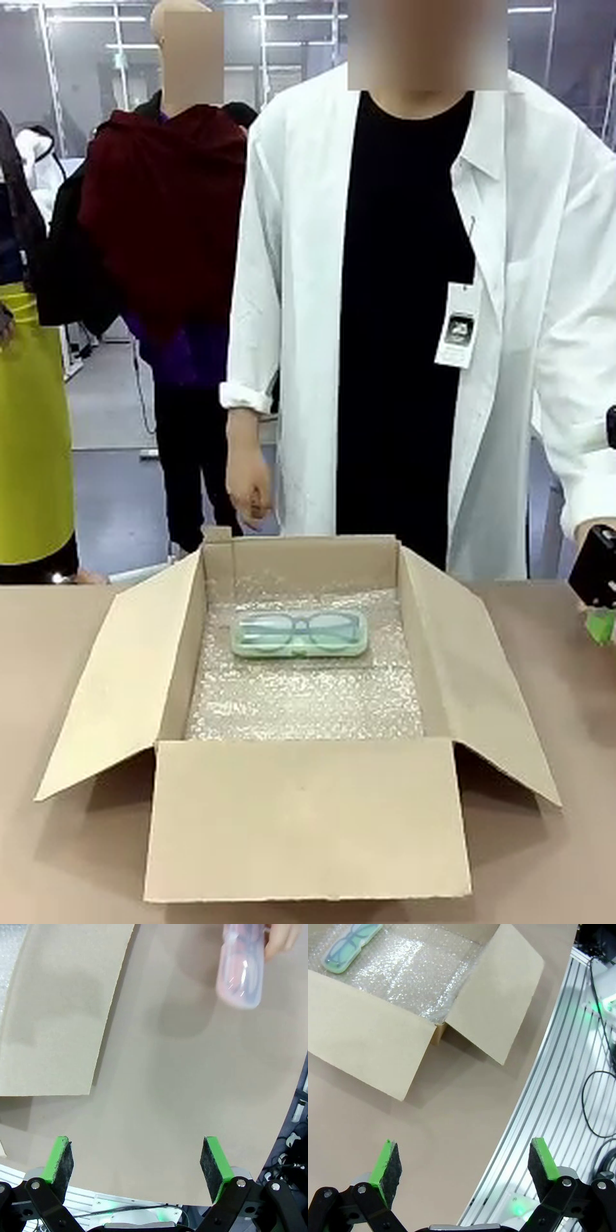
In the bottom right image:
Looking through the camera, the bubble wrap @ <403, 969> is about 41 cm away.
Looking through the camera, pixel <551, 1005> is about 46 cm away.
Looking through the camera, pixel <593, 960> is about 69 cm away.
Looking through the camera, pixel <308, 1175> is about 33 cm away.
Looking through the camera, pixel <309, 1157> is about 34 cm away.
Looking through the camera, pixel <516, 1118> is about 57 cm away.
